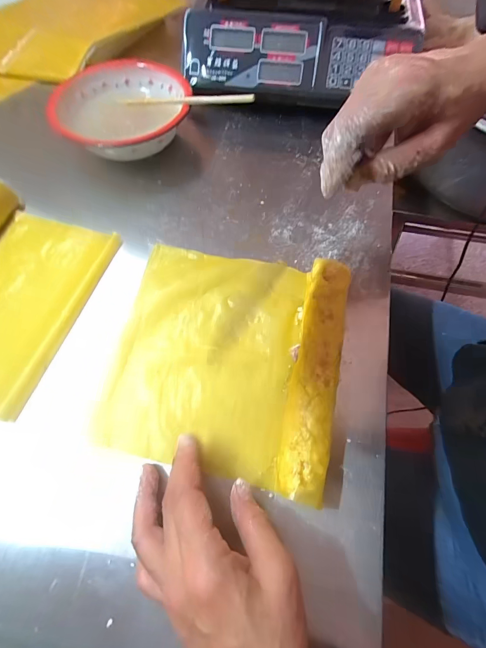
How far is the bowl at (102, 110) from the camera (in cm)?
39.0
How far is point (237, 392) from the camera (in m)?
0.253
